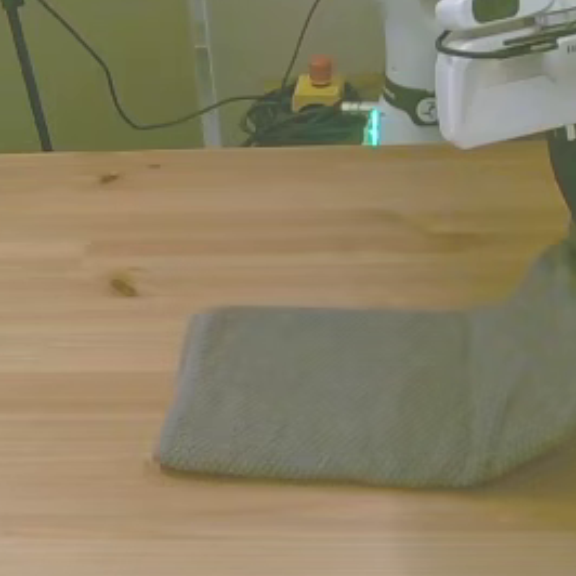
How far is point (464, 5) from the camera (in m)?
0.558
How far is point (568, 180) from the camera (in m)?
0.609
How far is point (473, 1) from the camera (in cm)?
55.9
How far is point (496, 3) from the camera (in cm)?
55.4
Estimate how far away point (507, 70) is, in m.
0.581
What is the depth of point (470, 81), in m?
0.576
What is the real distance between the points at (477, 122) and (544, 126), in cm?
4.8
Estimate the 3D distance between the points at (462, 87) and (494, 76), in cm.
2.6
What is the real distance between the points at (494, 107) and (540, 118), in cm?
3.3
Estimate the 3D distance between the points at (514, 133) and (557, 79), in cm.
4.6
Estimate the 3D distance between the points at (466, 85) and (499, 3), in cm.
5.7
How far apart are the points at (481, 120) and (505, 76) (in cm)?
3.3
